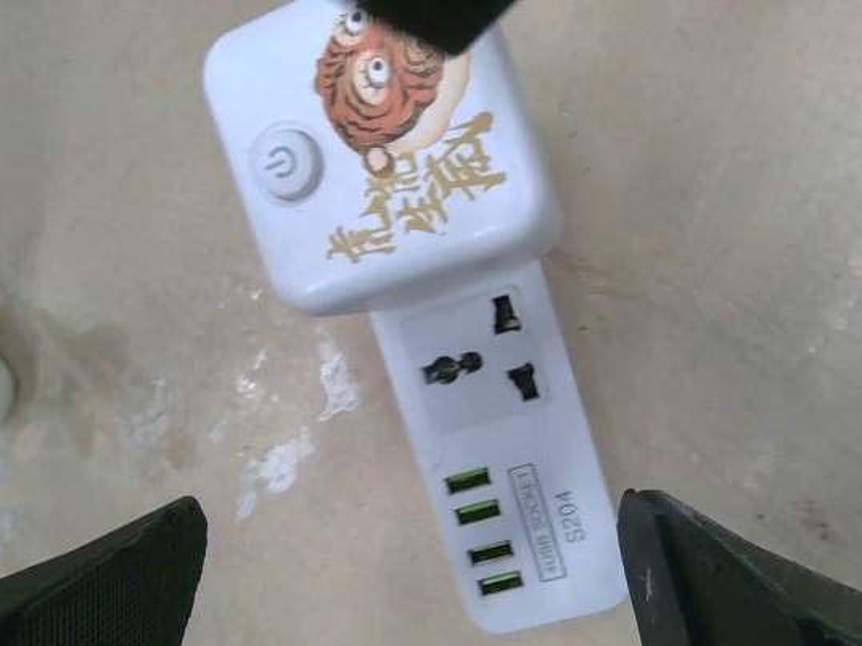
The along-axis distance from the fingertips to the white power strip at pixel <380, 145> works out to 0.036 meters.
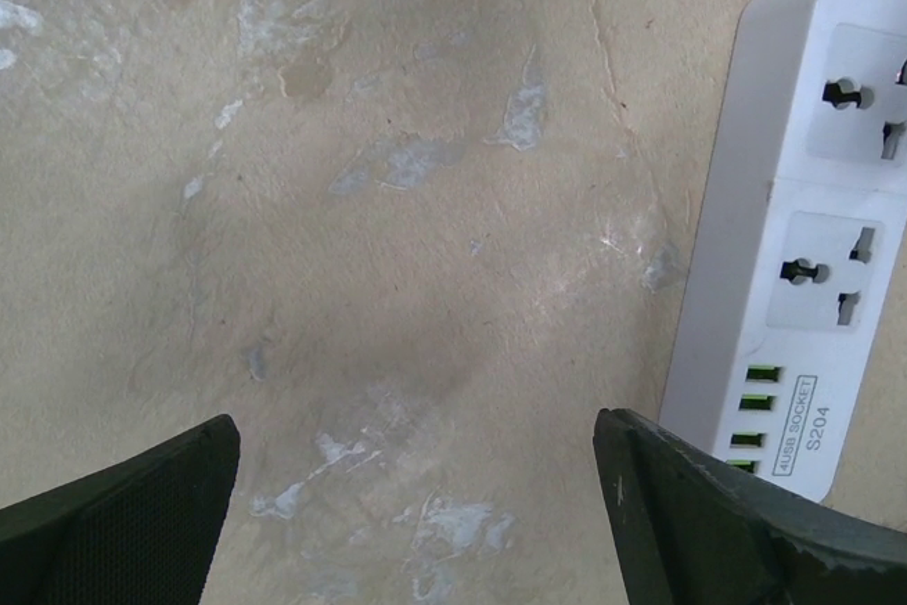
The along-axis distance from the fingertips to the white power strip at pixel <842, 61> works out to 0.077 meters.
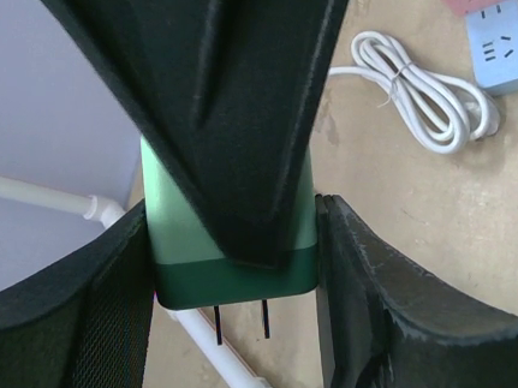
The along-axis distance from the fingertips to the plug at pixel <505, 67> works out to 0.216 meters.
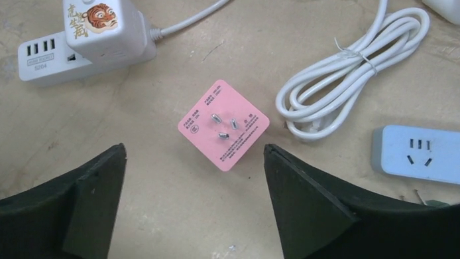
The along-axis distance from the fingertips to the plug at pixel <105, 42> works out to 0.135 meters.
